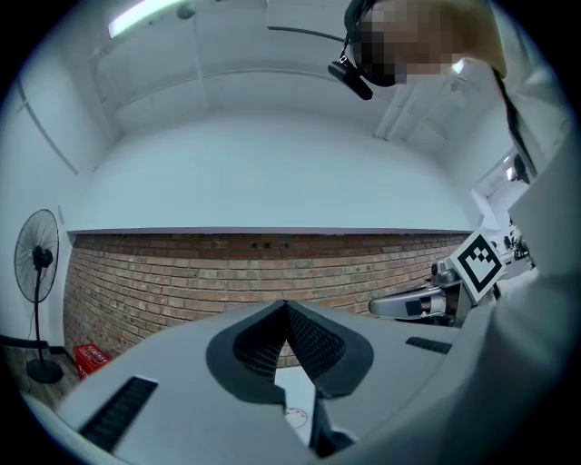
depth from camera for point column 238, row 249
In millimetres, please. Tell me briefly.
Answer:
811 mm, roughly.
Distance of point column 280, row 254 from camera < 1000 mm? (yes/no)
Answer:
Yes
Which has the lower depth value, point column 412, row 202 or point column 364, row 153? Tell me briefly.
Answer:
Point column 412, row 202 is nearer the lens.
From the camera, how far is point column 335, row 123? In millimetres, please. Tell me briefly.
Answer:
Roughly 1482 mm.
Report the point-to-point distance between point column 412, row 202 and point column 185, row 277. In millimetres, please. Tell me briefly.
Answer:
About 1954 mm, straight-line.
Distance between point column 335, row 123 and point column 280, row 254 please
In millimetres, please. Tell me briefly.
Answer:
Roughly 1818 mm in a straight line.
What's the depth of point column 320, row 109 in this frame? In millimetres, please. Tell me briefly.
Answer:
1504 mm.
